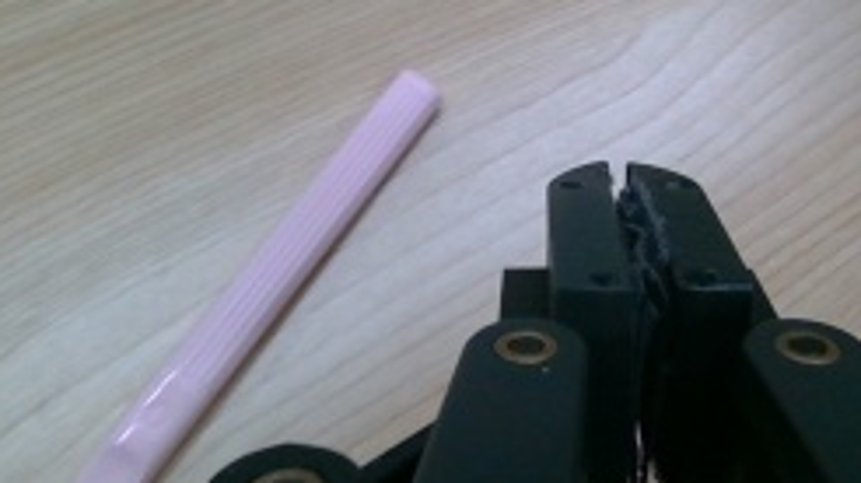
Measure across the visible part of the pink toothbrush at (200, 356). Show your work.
Physical size ≈ 1.2 cm
Edge pixels: (182, 343), (226, 377)
Size in the image = sqrt((226 - 182)^2 + (377 - 343)^2) = 56 px
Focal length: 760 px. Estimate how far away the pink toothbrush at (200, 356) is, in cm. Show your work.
Distance = focal length * physical size / size in the image = 760 * 1.2 / 56 = 16.3 cm
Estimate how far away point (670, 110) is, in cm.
19.6
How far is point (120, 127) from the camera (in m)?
0.173
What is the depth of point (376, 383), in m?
0.167
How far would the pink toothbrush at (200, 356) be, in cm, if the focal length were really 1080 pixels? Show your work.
Distance = focal length * physical size / size in the image = 1080 * 1.2 / 56 = 23.1 cm
